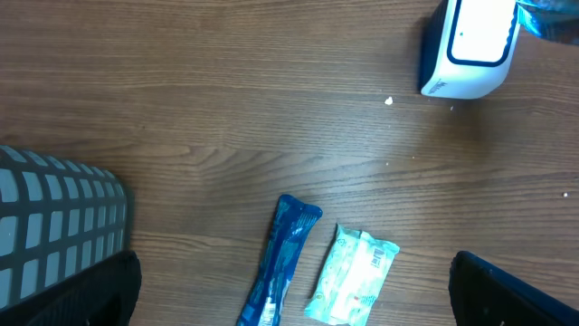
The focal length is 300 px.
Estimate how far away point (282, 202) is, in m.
0.398
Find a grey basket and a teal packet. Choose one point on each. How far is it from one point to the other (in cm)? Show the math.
Grey basket: pixel (65, 199), depth ~ 25.3 cm
Teal packet: pixel (360, 257), depth ~ 37.3 cm
Difference in the image plane ~ 29.8 cm
Depth difference = 37.3 - 25.3 = 12.0 cm
Distance = sqrt(difference in the image plane**2 + depth difference**2) = sqrt(29.8**2 + 12.0**2) = 32.1 cm
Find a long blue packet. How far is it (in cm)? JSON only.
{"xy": [298, 215], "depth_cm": 37.7}
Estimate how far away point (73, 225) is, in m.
0.264
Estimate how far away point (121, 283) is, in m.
0.080
